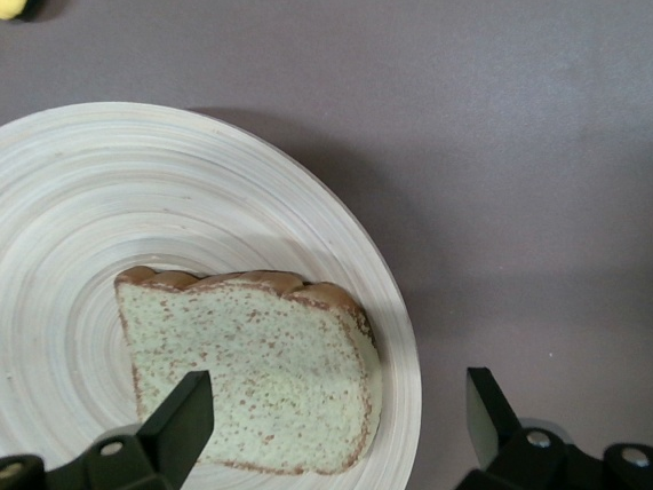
**Distance of the bread at (286, 346) from the gripper fingertips? (in mm)**
66mm.

**to point at the plate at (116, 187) how must the gripper move in left right and up down
(in mm)**
Left 123mm, then up 67mm.

**how far in front of the tool tip is the plate, along the approach
(in mm)**
80mm.

